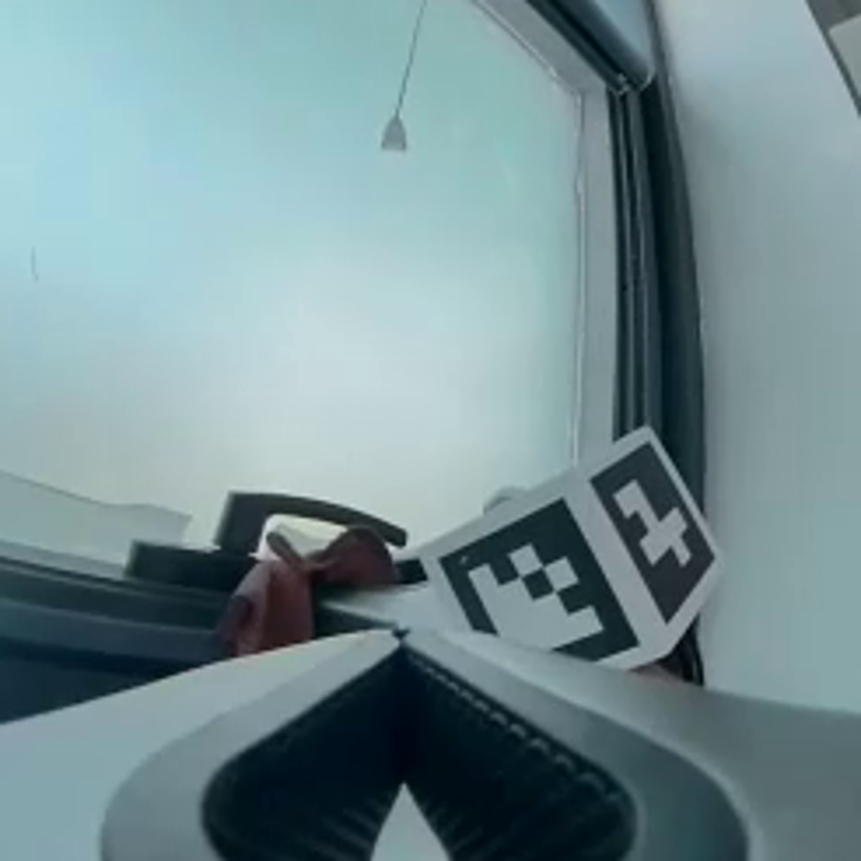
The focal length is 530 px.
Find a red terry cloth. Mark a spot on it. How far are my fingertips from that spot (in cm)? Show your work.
Where the fingertips would meet: at (418, 622), depth ≈ 11.0 cm
Red terry cloth: at (274, 610), depth ≈ 22.4 cm
Forward = object depth - fingertip depth = 22.4 - 11.0 = 11.4 cm
Right of the fingertips ≈ -5.6 cm
Down from the fingertips ≈ 5.1 cm
Straight-line distance = sqrt(forward^2 + right^2 + down^2) = sqrt(11.4^2 + (-5.6)^2 + 5.1^2) = 13.7 cm
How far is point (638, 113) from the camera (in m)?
0.677
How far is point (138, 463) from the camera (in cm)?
30.3
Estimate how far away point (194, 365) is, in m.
0.335
